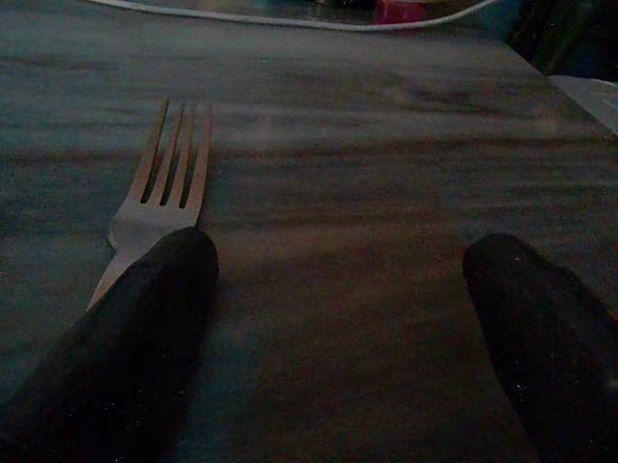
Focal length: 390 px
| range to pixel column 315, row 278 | 11 cm |
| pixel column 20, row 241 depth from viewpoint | 11 cm |
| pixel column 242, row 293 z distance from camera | 10 cm |
